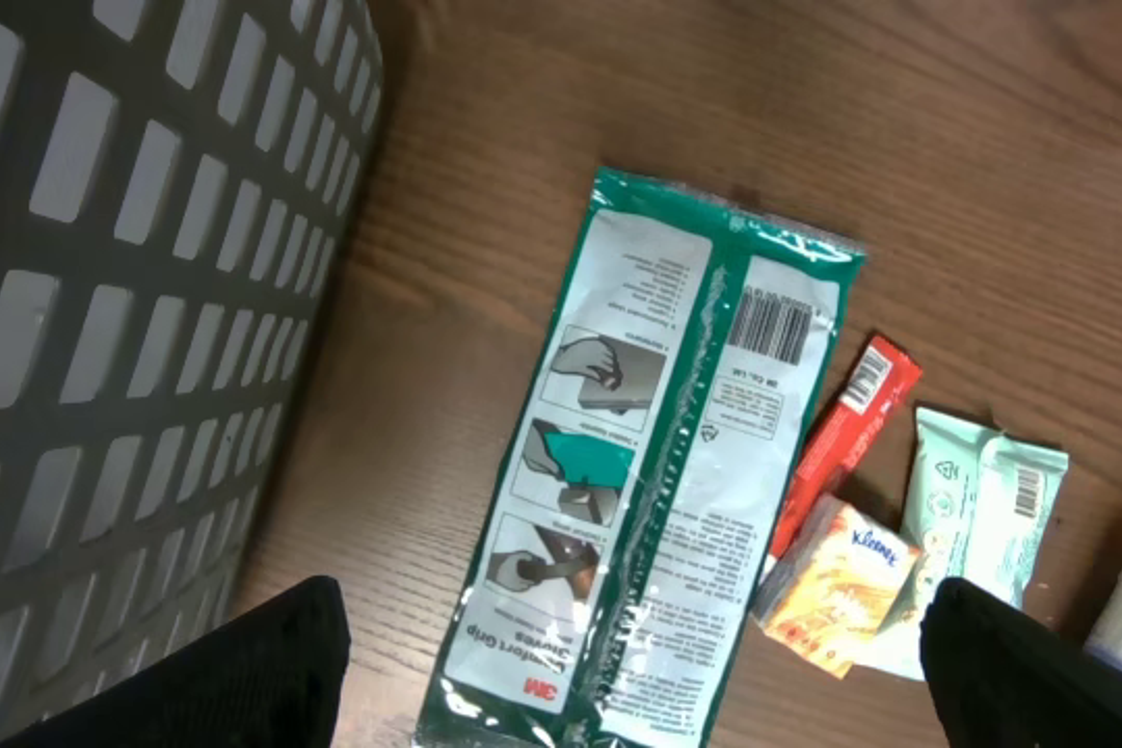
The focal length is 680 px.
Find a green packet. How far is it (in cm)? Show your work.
Pixel: (699, 312)
Edges: (508, 452), (769, 537)
Size in pixels = √((769 − 508)² + (537 − 452)²) = 274 px
Physical size ≈ 13.1 cm
Depth = focal length × physical size / size in pixels = 680 × 13.1 / 274 = 32.5 cm
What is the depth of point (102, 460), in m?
0.158
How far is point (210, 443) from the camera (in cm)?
21.9
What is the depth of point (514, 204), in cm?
33.8
